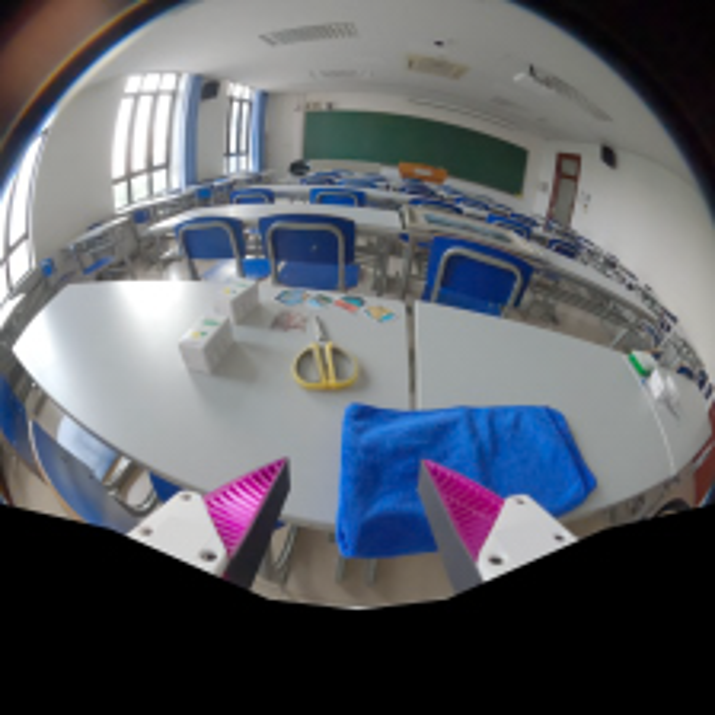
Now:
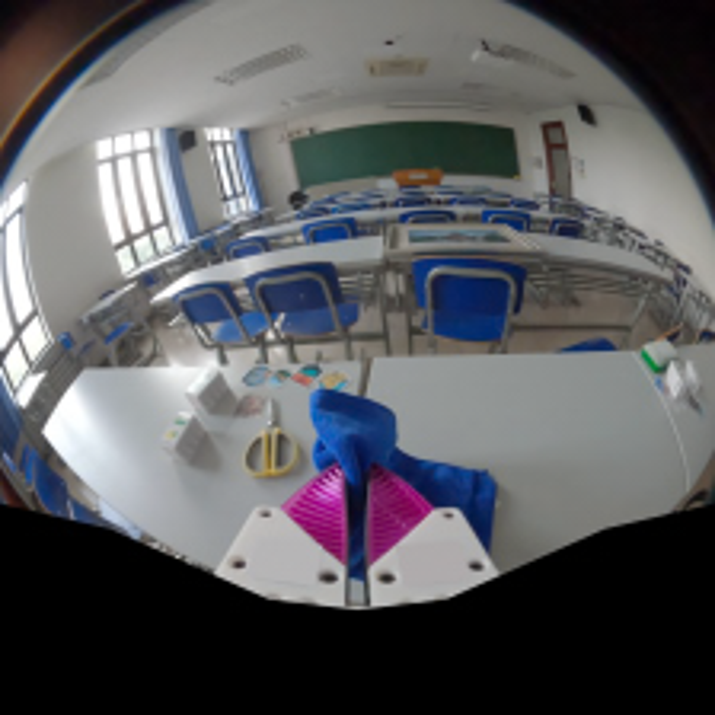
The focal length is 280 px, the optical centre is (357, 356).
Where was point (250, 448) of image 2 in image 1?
[298, 359]
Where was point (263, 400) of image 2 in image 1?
[305, 318]
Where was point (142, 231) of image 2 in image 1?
[142, 170]
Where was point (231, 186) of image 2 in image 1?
[236, 144]
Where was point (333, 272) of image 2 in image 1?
[352, 231]
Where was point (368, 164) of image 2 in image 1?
[376, 150]
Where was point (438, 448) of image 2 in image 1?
[490, 381]
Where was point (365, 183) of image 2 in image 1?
[368, 167]
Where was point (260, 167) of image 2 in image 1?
[269, 131]
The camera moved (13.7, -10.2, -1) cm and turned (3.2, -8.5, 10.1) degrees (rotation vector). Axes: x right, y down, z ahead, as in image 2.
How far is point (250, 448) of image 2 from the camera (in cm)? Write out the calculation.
Same point in image 1: (298, 359)
Lens distortion: too large to triangulate
Estimated depth: about 37.1 cm
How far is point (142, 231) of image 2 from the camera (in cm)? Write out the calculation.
Same point in image 1: (142, 170)
Lens distortion: too large to triangulate
Estimated depth: about 311.4 cm
